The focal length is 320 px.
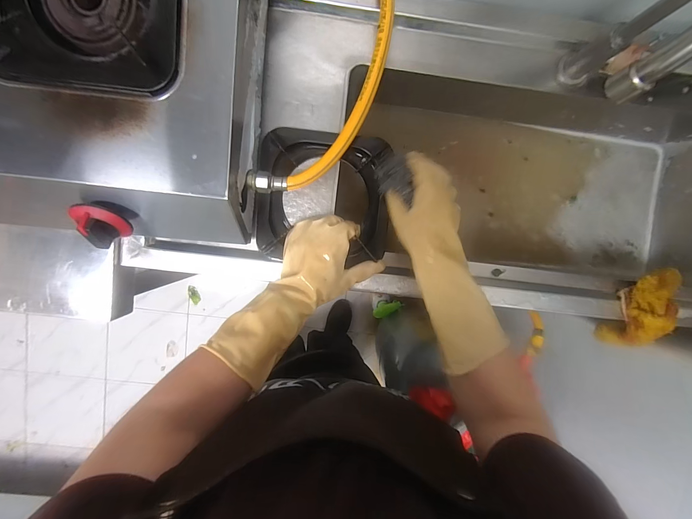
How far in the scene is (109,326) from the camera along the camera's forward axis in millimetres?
1231

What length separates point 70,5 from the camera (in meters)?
0.300

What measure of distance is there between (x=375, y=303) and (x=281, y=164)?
0.771 m

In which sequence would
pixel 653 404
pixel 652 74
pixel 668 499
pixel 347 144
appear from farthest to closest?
pixel 653 404
pixel 668 499
pixel 347 144
pixel 652 74

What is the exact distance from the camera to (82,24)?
306mm

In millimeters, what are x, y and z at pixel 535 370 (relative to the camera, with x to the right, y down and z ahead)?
(428, 250, 716)

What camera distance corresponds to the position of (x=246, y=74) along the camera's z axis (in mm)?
338

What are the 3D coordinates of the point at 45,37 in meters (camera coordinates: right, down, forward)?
(-0.280, -0.207, 0.307)

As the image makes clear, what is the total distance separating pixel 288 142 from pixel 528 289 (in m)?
0.402

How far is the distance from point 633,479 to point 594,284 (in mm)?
310

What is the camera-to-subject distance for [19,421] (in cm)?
131.5

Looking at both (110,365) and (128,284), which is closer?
(128,284)

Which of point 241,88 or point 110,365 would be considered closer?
point 241,88

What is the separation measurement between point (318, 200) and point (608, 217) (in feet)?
1.837

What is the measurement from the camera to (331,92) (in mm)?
432

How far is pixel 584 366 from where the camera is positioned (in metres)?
0.614

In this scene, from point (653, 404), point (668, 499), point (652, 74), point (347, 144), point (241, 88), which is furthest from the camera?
point (653, 404)

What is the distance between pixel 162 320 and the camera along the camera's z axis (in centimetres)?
130.1

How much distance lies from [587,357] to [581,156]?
1.241 ft

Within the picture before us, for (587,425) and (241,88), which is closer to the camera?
(241,88)

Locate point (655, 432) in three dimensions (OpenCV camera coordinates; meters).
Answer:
(0.457, 0.255, 0.465)

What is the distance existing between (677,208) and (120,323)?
1.627 metres

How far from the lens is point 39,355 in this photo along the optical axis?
4.138 feet
